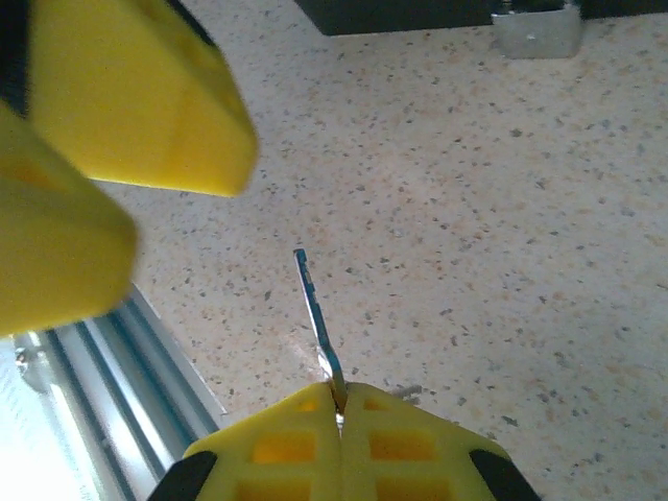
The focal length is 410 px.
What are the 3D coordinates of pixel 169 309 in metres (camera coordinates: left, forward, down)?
(0.101, 0.249, 0.033)

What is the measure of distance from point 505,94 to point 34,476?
0.385m

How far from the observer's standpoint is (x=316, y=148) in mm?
214

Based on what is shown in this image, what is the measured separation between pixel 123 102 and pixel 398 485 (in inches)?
3.51

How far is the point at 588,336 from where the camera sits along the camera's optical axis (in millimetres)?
139

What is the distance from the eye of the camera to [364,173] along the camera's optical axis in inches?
7.71

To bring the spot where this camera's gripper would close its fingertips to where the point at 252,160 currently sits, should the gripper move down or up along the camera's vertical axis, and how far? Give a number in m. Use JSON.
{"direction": "up", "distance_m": 0.056}

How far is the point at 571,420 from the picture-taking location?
0.451 feet

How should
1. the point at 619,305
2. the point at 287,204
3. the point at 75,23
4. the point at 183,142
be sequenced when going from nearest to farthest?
the point at 75,23 < the point at 183,142 < the point at 619,305 < the point at 287,204

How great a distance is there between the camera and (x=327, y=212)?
20.3cm

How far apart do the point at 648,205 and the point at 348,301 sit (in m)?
0.119

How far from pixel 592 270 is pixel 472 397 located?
0.063 metres

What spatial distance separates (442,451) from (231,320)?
0.176 metres

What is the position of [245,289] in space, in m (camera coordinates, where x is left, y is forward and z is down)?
(0.049, 0.221, 0.019)

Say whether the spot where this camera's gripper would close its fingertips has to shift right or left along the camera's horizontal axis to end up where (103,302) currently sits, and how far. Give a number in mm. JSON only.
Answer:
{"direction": "left", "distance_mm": 32}

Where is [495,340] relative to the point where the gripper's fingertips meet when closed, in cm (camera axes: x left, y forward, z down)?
(-5.9, 6.1, -0.2)

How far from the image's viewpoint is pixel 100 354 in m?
0.276

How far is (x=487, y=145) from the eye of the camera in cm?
16.8

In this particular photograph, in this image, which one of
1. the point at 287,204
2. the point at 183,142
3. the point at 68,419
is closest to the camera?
the point at 183,142

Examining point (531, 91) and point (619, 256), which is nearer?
point (619, 256)

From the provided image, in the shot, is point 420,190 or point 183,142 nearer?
point 183,142

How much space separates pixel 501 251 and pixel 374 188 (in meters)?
0.065

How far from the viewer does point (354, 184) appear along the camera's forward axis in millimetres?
198

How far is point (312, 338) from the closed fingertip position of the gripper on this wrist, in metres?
0.102

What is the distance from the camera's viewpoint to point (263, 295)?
0.703ft

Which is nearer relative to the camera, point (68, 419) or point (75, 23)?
point (75, 23)

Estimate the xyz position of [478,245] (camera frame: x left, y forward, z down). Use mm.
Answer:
(-57, 163, -4)
